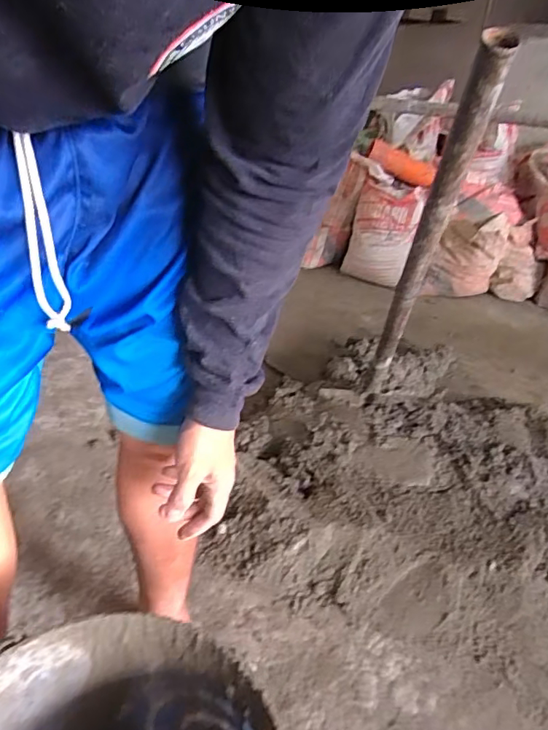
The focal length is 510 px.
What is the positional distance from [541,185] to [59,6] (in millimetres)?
2538

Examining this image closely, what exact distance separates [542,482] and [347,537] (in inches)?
18.61

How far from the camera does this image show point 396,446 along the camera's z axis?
113.1cm

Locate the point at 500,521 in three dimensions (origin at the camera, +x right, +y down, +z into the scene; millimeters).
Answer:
(433, 299, 975)

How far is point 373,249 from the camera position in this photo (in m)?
2.100

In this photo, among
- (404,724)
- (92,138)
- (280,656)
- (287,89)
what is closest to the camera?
(287,89)

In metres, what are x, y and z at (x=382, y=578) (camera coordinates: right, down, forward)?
(0.187, 0.368, 0.879)

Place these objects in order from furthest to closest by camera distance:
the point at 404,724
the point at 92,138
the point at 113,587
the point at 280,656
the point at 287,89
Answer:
the point at 113,587 > the point at 280,656 > the point at 404,724 > the point at 92,138 > the point at 287,89

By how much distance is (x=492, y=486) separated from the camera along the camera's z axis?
1.049 m

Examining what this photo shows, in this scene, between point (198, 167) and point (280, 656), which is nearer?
point (198, 167)

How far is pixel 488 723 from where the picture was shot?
723 millimetres

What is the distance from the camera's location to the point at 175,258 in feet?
1.545

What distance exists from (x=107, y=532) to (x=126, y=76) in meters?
0.882

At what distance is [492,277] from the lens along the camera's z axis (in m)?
2.302

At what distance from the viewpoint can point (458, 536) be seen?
0.934 metres

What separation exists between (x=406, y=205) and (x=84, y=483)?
5.707ft

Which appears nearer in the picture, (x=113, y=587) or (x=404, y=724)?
(x=404, y=724)

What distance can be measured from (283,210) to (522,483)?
0.919 m

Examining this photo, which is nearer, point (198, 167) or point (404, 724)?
point (198, 167)

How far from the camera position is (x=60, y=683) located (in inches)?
19.39

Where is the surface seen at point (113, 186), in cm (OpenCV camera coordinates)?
(-13.8, -15.3, 43.7)

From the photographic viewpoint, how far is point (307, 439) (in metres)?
1.110

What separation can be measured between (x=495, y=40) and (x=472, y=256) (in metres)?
1.772
